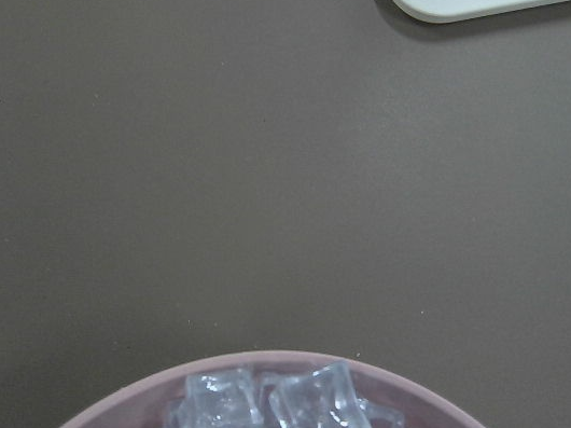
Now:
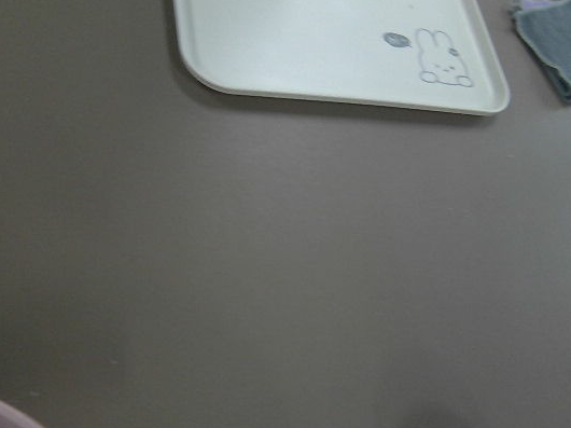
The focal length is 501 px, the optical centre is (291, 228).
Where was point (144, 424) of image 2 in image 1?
[479, 371]
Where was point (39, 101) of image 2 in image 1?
[271, 76]
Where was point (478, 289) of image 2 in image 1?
out of view
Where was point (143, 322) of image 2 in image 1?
[442, 269]
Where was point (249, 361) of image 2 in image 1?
[562, 292]
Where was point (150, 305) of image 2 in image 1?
[442, 251]
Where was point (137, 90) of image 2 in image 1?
[354, 42]
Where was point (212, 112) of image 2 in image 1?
[433, 45]
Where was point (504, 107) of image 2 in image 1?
out of view
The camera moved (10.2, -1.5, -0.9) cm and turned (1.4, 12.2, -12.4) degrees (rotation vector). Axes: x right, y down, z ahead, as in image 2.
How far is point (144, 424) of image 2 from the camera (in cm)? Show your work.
Match in image 1: (479, 371)
Lens distortion: small
Without the rotation = (479, 371) rotated by (-1.4, -12.2, 12.4) degrees = (332, 402)
Shift in x = 332 - 144 = 188 px
Pixels from centre = 332 - 291 = 41 px
Depth = (focal length × move right - pixels from centre × move ahead) / shift = (501 × 10.2 - 41 × (-0.9)) / 188 = (5110.2 - (-36.9)) / 188 = 5147.1 / 188 = 27.4 cm
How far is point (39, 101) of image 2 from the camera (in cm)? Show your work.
Match in image 1: (271, 76)
Lens distortion: small
Without the rotation = (271, 76) rotated by (-1.4, -12.2, 12.4) degrees = (196, 73)
Shift in x = 196 - 39 = 157 px
Pixels from centre = 196 - 291 = -95 px
Depth = (focal length × move right - pixels from centre × move ahead) / shift = (501 × 10.2 - (-95) × (-0.9)) / 157 = (5110.2 - 85.5) / 157 = 5024.7 / 157 = 32.0 cm
